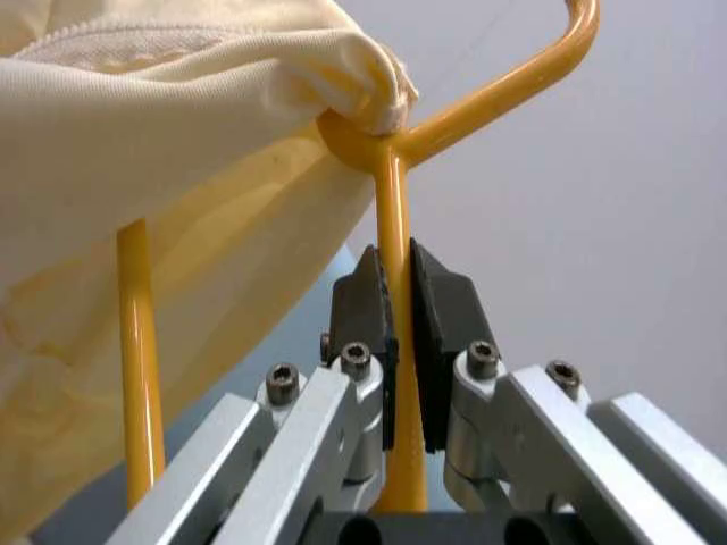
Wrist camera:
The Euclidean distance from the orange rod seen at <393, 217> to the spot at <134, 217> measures 3.8 in.
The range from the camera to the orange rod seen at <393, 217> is 5.2 in.
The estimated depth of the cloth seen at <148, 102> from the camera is 4.7 in.
